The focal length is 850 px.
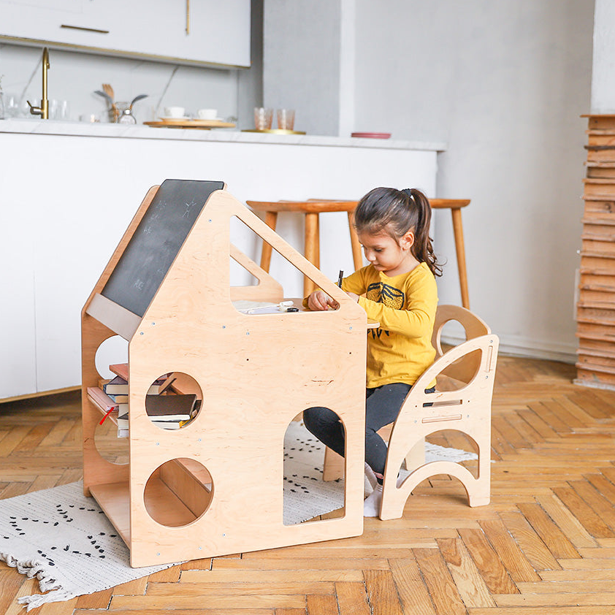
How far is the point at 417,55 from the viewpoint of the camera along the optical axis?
14.6ft

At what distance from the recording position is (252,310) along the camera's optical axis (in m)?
1.94

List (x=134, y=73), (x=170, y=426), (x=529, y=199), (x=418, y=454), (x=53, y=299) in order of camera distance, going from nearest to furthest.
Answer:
(x=170, y=426), (x=418, y=454), (x=53, y=299), (x=529, y=199), (x=134, y=73)

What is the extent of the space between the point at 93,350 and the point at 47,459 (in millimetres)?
499

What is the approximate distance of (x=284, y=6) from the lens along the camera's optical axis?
4749 millimetres

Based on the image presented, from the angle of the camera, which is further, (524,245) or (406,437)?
(524,245)

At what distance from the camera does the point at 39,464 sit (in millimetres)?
2508

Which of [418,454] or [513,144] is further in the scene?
[513,144]

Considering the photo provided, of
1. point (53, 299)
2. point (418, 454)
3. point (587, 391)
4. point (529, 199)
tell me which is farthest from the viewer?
point (529, 199)

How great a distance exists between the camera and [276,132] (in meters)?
3.89

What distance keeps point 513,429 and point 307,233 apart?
1059 millimetres

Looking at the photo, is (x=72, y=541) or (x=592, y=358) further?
(x=592, y=358)

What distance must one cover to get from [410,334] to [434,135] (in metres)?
2.52

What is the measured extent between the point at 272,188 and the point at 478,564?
2.01 m

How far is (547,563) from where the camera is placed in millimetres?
1892

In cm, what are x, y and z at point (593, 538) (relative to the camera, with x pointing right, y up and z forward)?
(69, -55, 203)

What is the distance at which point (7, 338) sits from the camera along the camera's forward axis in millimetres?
2836

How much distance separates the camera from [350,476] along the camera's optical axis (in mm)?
1997

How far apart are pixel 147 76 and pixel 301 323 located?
355 cm

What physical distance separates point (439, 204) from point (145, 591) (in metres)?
2.53

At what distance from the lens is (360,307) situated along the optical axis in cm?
194

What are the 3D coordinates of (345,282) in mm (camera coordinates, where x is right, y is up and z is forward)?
(110, 72, 2430)

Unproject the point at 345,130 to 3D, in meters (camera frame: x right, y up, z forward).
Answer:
(0.21, 0.98, 4.69)
